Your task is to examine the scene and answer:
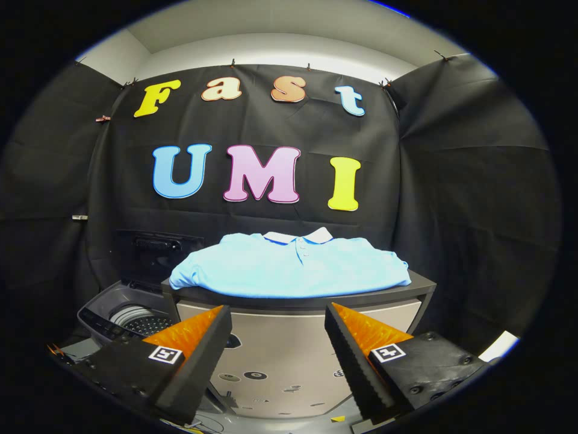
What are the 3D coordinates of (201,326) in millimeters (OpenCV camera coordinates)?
(-56, 81, 100)

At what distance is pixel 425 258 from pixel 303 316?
0.86 m

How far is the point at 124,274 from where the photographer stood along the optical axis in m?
0.49

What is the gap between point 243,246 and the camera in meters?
0.38

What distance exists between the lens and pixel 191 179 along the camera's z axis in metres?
0.87

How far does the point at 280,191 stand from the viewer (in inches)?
36.97

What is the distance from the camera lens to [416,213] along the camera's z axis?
0.88 m

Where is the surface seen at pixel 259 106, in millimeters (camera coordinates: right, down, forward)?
(-153, -690, 911)

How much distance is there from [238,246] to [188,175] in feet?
2.29

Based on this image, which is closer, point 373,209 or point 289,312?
point 289,312

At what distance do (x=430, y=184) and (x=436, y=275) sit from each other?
519 millimetres

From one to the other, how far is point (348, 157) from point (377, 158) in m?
0.17

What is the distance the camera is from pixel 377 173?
0.97m

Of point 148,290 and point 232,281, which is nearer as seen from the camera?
point 232,281

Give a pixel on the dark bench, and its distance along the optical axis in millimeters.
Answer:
(305,304), 234 millimeters

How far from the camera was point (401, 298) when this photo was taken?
0.799 ft

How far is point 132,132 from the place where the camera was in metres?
0.79

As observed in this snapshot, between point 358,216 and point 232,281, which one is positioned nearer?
point 232,281
